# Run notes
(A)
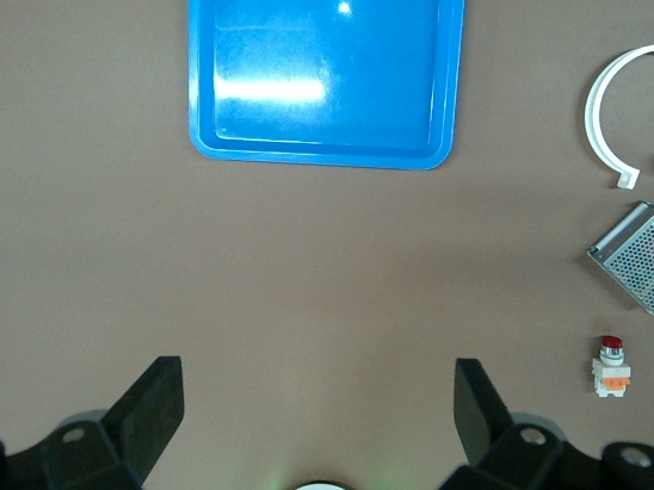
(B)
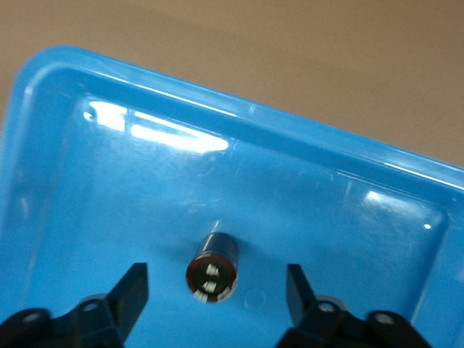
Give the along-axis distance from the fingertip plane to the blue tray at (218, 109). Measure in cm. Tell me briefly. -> I'd say 1.7 cm.
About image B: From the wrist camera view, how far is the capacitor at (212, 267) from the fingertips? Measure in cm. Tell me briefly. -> Approximately 1.1 cm.
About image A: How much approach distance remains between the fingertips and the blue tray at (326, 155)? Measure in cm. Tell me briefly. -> Approx. 43.3 cm.
